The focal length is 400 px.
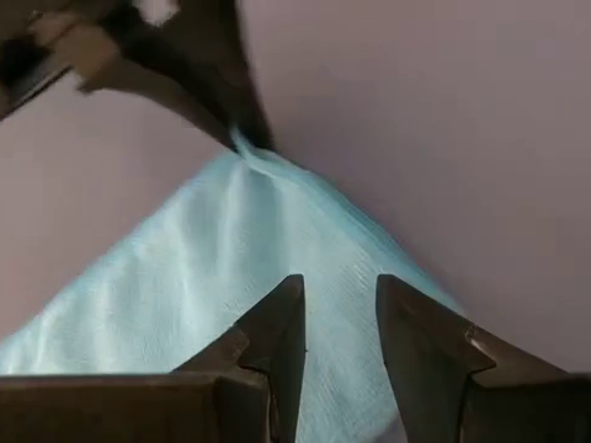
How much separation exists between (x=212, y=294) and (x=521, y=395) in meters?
0.145

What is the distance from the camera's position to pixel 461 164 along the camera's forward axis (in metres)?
0.153

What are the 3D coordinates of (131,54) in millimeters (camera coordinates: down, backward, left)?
(-64, -153, 63)

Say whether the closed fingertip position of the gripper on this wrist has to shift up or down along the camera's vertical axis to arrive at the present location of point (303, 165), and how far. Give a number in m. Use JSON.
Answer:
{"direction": "up", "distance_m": 0.046}

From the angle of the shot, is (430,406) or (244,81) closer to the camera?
(430,406)

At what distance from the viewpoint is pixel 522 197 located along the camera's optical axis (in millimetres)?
139

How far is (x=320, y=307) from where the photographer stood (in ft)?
0.507

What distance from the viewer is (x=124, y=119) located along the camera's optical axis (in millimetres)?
252

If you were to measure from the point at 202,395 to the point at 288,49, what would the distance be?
20.7 centimetres

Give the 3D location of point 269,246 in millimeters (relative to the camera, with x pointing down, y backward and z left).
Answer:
(11, -174, 11)

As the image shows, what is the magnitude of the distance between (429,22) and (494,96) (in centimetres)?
5.3

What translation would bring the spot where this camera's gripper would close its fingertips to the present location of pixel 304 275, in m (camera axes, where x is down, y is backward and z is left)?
(0.002, -0.053, 0.008)

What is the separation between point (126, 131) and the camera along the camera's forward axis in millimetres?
247

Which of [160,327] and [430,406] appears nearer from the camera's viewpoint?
[430,406]

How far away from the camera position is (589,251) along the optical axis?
12.5cm

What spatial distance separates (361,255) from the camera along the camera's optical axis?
154mm

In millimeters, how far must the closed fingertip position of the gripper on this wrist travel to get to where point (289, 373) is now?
37

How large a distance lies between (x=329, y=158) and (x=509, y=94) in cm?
7.6

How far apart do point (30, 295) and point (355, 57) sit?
0.223 metres

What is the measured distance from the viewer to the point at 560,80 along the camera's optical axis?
0.489ft

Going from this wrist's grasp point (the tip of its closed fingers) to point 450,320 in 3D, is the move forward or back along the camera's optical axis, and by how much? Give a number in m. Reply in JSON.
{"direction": "back", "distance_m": 0.033}

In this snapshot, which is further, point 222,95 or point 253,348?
point 222,95

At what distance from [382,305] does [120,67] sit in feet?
0.438

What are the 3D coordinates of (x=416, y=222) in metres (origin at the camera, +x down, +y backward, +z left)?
(0.000, -0.152, -0.047)

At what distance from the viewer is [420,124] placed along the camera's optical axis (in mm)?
167
